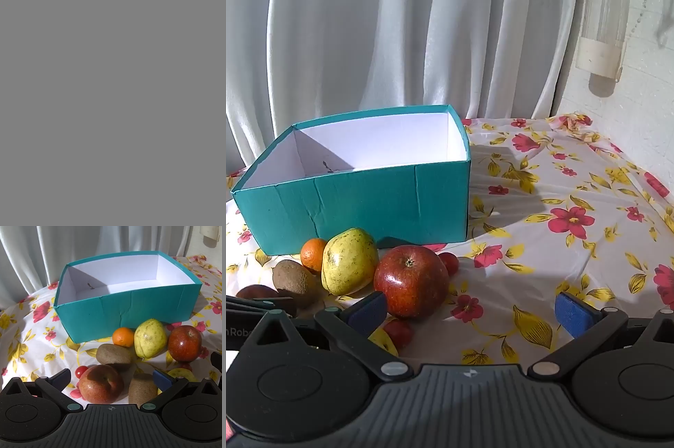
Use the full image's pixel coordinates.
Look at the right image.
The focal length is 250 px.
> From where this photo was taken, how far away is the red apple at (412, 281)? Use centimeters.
Approximately 21.0 cm.
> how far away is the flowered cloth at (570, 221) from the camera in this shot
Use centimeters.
Approximately 34.5 cm.
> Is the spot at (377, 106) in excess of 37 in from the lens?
No.
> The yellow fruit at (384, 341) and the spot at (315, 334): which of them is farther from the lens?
The yellow fruit at (384, 341).
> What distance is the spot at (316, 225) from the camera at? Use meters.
Approximately 0.267 m.
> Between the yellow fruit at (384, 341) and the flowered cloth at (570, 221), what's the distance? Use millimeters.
Approximately 295 mm.
